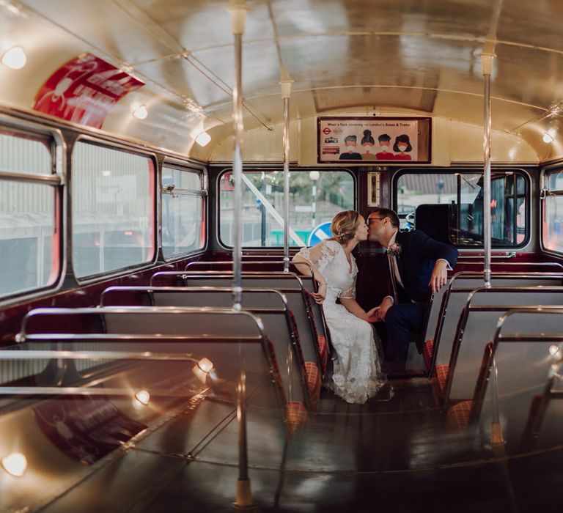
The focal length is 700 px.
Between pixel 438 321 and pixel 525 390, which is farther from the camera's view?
pixel 438 321

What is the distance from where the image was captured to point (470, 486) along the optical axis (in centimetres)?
285

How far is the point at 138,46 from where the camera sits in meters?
3.88

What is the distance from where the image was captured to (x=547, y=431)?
124 inches

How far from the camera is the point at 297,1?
343 cm

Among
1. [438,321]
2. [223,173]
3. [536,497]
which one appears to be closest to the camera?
[536,497]

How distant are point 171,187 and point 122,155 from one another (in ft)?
3.66

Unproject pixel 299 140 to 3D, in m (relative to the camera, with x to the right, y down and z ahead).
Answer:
(0.19, -1.21, 7.27)

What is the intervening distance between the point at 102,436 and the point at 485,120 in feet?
10.2

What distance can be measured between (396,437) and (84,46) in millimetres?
2619

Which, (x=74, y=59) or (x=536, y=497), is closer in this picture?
(x=536, y=497)

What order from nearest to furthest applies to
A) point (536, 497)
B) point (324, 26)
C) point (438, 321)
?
1. point (536, 497)
2. point (324, 26)
3. point (438, 321)

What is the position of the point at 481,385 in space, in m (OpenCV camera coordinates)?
(1.03, 0.66, 3.58)

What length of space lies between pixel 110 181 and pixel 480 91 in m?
3.03

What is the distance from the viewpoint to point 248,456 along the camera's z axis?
294 cm

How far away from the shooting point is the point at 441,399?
165 inches

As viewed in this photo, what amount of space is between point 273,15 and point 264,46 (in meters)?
0.64

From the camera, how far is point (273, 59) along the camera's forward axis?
15.4ft

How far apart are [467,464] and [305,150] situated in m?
4.68

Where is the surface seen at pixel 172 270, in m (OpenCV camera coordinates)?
(-0.99, 0.13, 6.30)

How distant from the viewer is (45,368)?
3.53 metres

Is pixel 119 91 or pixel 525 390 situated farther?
pixel 119 91

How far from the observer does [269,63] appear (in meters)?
4.77
